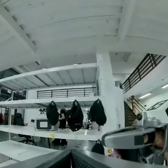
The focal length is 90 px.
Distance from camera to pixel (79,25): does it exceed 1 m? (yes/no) Yes
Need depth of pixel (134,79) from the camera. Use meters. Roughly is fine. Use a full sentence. Pixel (134,79) is at a depth of 5.2 m.
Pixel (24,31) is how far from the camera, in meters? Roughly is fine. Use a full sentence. Pixel (24,31) has a depth from the camera of 1.6 m.
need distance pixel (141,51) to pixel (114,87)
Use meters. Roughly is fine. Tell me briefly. Straight-line distance, pixel (141,51) to pixel (114,87): 1.2 m.
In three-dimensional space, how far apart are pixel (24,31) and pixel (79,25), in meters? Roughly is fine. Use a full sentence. The segment joining pixel (24,31) and pixel (79,25) has a length of 1.1 m.
